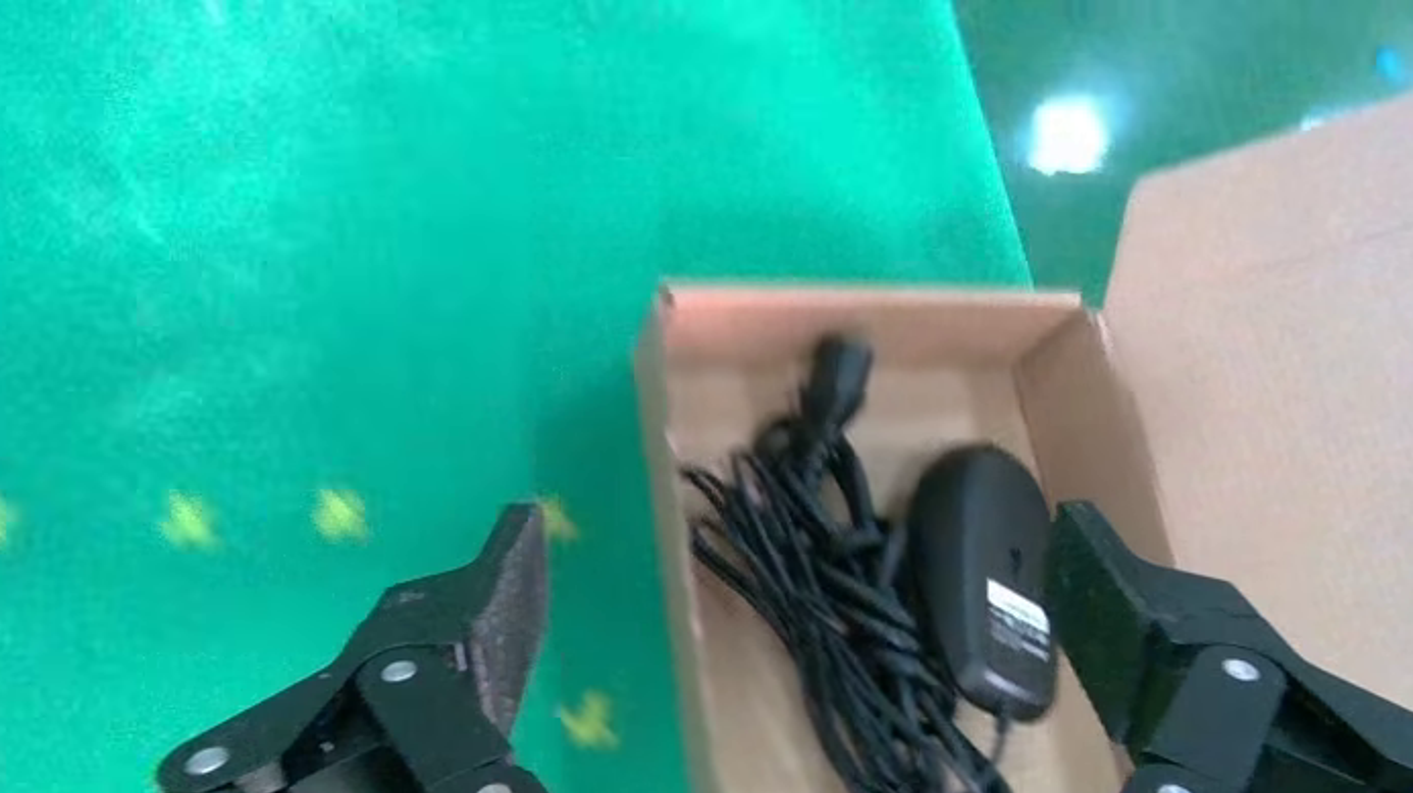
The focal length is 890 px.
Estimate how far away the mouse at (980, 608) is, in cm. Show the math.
True size ≈ 10.3 cm
Opposite edges: (972, 444), (985, 709)
Apparent size = √((985 − 972)² + (709 − 444)²) = 265 px
Depth = focal length × true size / apparent size = 890 × 10.3 / 265 = 34.6 cm
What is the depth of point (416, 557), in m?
0.297
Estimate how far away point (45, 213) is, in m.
0.291
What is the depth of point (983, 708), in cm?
31.8
